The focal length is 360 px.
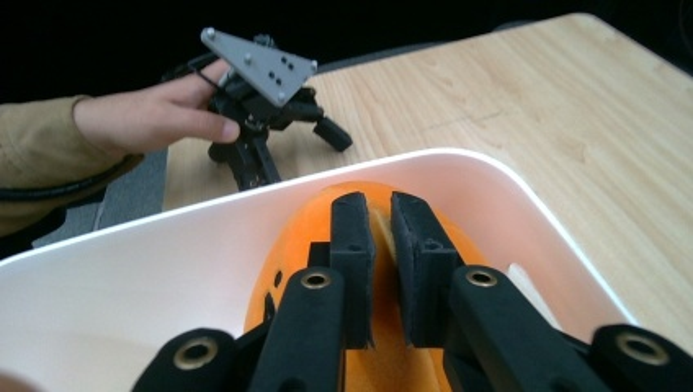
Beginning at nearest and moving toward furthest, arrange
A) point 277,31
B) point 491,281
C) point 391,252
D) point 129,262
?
point 491,281
point 391,252
point 129,262
point 277,31

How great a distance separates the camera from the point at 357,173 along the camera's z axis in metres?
0.164

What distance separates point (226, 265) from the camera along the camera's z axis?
0.633ft

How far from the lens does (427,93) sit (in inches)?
16.77

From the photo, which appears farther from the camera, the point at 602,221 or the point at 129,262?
the point at 602,221

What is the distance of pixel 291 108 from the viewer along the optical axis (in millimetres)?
334

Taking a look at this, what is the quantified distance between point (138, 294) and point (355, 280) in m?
0.167

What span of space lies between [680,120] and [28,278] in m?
0.539

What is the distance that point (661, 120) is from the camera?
364 mm

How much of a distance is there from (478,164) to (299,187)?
81mm

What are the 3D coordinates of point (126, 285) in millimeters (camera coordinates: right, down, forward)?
(-114, 46, 183)

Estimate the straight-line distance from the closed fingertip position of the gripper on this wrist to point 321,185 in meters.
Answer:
0.056

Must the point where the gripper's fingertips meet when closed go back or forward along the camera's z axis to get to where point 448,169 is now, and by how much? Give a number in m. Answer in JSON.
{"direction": "forward", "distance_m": 0.057}

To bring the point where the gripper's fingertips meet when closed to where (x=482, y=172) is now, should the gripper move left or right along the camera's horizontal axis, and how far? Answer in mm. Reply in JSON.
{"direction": "right", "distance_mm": 54}

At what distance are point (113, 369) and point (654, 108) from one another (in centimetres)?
54.0

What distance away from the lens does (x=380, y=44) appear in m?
1.246

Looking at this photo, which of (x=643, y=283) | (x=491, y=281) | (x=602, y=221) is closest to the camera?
(x=491, y=281)

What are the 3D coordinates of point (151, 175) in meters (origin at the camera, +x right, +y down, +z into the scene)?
(-0.754, -0.078, 1.370)

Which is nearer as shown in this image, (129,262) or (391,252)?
(391,252)

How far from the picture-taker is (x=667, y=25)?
1228 millimetres

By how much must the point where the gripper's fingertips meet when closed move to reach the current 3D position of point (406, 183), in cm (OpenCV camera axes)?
(2.1, -1.2, 6.3)

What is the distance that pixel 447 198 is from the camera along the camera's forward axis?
18.5 cm

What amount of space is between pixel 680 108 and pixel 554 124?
131 mm

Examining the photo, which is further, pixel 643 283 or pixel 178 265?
pixel 643 283

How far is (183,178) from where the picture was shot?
0.383 meters

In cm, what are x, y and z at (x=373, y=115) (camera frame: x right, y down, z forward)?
(3.2, -9.4, 41.4)

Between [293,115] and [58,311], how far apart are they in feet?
0.755
